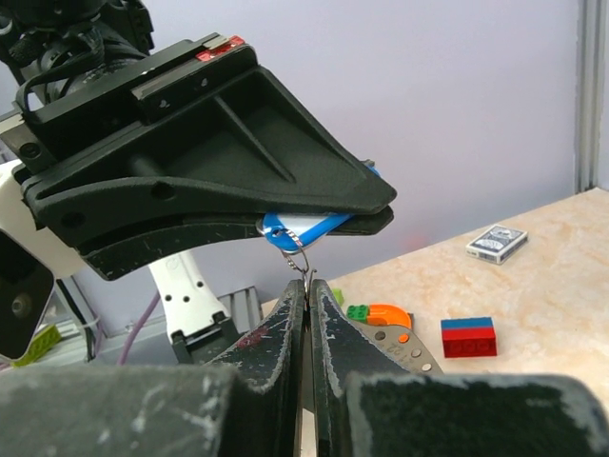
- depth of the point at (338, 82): 0.68 m
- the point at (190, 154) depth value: 0.16 m
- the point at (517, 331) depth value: 0.52 m
